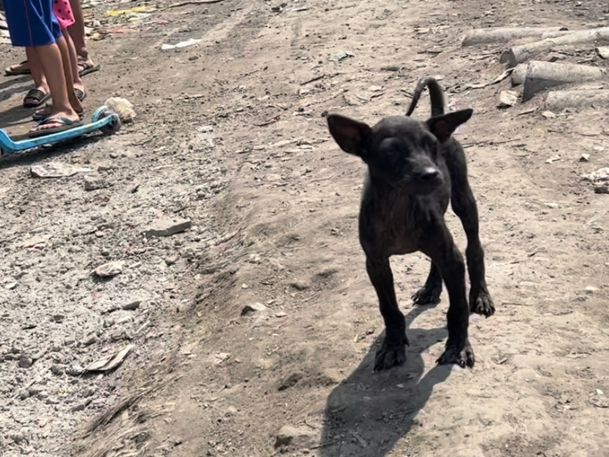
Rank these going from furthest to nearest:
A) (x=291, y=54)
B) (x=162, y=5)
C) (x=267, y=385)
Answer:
(x=162, y=5) → (x=291, y=54) → (x=267, y=385)

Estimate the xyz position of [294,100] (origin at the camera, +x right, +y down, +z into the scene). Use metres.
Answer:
(-0.06, -0.73, 5.90)

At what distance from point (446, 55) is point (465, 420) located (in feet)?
13.5

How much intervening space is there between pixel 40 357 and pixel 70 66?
307cm

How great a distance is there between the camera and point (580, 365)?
2808mm

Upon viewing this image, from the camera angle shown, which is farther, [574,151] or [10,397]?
[574,151]

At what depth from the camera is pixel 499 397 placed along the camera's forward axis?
2.65 meters

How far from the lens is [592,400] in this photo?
2.66 m

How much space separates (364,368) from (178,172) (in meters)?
2.44

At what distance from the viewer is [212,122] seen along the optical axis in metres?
5.82

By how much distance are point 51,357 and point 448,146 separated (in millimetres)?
1604

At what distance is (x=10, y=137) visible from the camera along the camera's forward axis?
5681mm

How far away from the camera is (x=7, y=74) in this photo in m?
7.31

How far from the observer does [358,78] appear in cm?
597

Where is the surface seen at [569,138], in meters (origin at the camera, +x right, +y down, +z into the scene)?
(1.14, -0.40, 4.64)

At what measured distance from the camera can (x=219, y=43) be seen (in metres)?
7.97

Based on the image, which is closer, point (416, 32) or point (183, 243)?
point (183, 243)

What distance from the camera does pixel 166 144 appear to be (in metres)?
5.55

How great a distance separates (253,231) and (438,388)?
151 cm

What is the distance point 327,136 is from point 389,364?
7.85 feet

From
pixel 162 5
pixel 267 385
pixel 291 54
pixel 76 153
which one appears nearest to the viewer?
pixel 267 385

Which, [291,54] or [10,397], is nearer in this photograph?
[10,397]

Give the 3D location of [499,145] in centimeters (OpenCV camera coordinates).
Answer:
(86, -37, 473)
